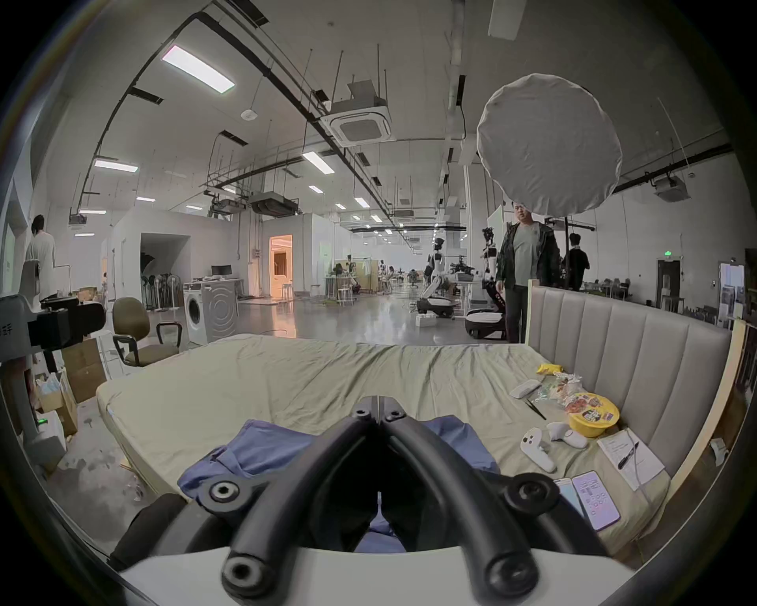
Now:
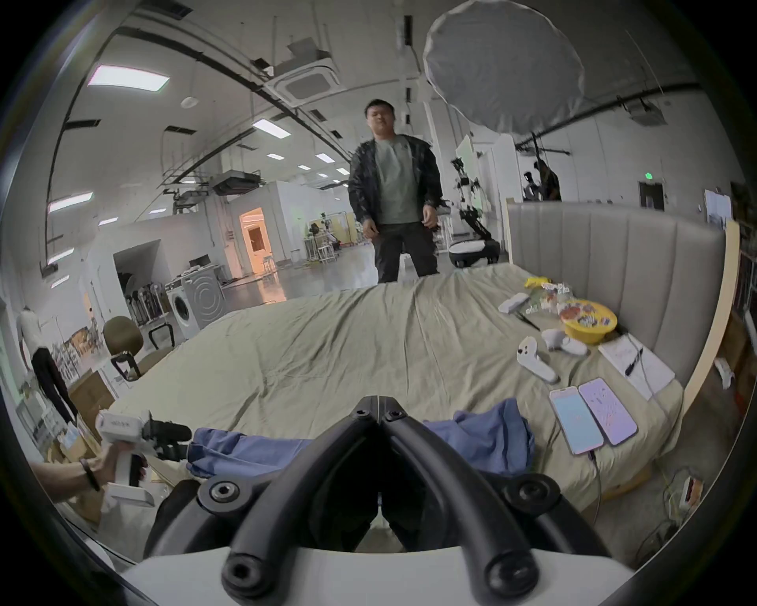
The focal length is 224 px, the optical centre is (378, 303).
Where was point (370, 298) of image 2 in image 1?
[386, 359]
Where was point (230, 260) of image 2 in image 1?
[251, 277]
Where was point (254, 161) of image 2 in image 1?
[296, 189]
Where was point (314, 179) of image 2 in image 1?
[347, 220]
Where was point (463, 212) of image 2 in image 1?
[485, 282]
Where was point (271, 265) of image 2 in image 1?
[289, 293]
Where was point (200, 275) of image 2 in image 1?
[220, 285]
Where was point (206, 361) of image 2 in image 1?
[212, 380]
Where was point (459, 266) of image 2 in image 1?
[474, 337]
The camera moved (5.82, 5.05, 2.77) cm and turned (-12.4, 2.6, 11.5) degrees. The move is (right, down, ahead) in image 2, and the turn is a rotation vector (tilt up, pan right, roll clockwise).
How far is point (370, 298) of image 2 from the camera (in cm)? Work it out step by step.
In image 1: (386, 359)
Lens distortion: small
Corrected for the turn = (386, 359) rotated by (12.4, -2.6, -11.5) degrees = (382, 308)
Shift in x = 382 - 370 = 12 px
Pixels from centre = 382 - 378 = 4 px
Depth = (focal length * move right - pixels from centre * move ahead) / shift = (224 * 5.82 - 4 * 2.77) / 12 = (1303.68 - 11.08) / 12 = 1292.6 / 12 = 107.7 cm
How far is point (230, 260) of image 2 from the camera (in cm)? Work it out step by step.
In image 1: (251, 277)
Lens distortion: too large to triangulate
Depth by eye ≈ 658.9 cm
